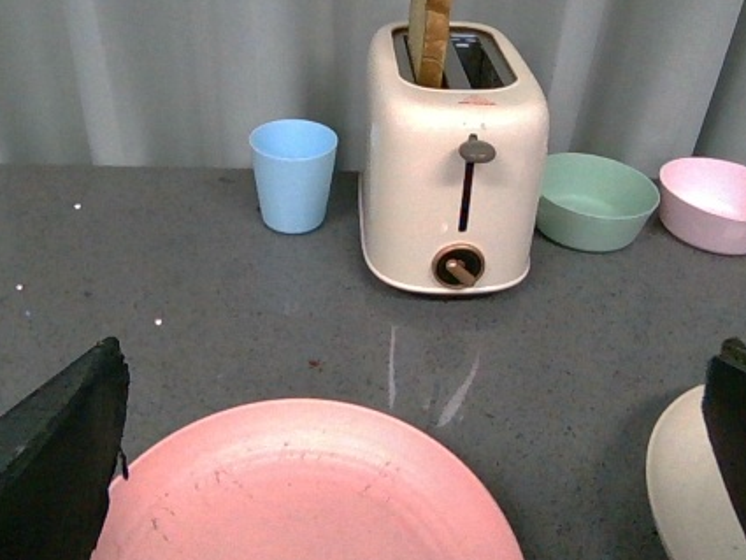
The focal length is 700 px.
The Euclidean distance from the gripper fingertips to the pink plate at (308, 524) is 31cm.
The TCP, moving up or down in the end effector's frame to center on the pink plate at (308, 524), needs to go 26cm down.
